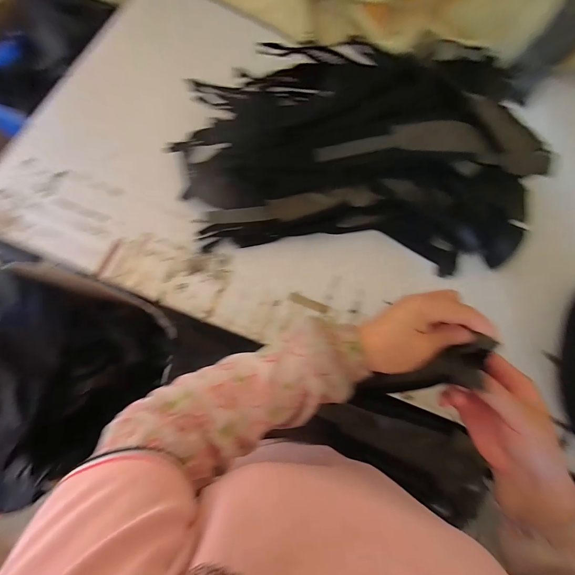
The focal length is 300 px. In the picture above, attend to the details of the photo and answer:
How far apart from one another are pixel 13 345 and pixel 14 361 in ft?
0.134

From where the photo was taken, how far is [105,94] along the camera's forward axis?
64.9cm

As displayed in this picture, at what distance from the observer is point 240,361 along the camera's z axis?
11.25 inches

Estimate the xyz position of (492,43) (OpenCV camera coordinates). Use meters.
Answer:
(0.390, -0.463, 0.573)

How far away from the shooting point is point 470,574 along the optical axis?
0.716 ft

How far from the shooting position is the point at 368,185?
0.489 metres

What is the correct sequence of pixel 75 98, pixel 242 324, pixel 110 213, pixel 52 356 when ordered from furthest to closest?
pixel 52 356 → pixel 75 98 → pixel 110 213 → pixel 242 324

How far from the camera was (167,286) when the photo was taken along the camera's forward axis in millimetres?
482

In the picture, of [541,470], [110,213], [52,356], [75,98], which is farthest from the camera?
[52,356]

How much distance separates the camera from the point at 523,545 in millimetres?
283

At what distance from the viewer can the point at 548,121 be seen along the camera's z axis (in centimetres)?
58.9

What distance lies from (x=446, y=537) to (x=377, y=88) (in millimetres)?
623

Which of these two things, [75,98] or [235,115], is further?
[75,98]

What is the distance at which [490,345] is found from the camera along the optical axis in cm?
26.7

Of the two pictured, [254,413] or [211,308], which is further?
[211,308]

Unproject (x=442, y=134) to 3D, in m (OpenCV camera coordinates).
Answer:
(0.234, -0.231, 0.455)

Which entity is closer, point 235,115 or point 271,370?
point 271,370

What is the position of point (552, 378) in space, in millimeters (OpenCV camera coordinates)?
(404, 138, 459)

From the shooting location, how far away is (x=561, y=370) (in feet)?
1.524

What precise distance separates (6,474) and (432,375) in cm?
80.7

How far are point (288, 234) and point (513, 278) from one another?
14.90 inches

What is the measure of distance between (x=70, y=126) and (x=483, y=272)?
82.0 centimetres

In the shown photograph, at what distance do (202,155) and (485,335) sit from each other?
1.585 ft
